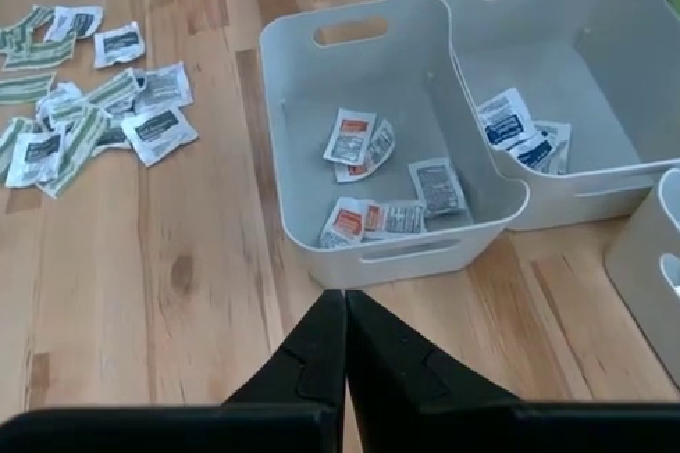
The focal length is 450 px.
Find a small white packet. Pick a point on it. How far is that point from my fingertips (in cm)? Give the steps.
Where the fingertips would meet: at (349, 304), depth ≈ 10.9 cm
Small white packet: at (434, 178), depth ≈ 33.8 cm
Forward = object depth - fingertip depth = 33.8 - 10.9 = 22.9 cm
Right of the fingertips ≈ 8.6 cm
Down from the fingertips ≈ -5.5 cm
Straight-line distance = sqrt(forward^2 + right^2 + down^2) = sqrt(22.9^2 + 8.6^2 + (-5.5)^2) = 25.1 cm
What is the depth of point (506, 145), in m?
0.337
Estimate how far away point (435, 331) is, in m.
0.294
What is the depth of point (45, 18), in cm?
48.4
